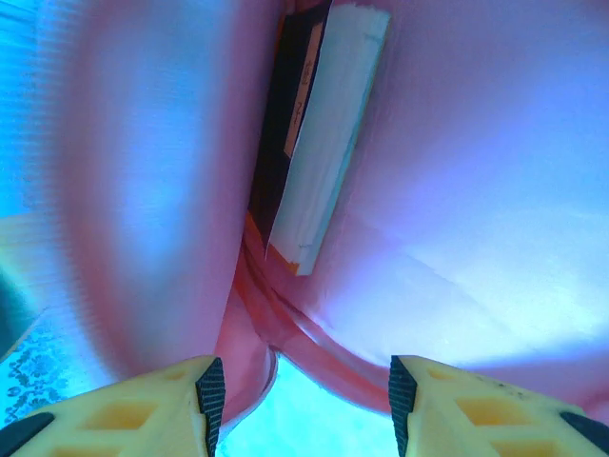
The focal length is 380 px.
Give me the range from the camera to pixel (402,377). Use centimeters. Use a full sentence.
Seen from the camera, pixel (402,377) lies at a depth of 8.2 cm.

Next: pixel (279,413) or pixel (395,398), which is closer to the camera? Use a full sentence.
Comparing pixel (279,413) with pixel (395,398), the nearer to the camera is pixel (395,398).

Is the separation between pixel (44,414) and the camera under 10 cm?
yes

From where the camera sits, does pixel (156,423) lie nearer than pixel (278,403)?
yes

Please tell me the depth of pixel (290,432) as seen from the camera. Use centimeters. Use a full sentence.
The distance from the camera to pixel (290,432) is 38.4 cm.

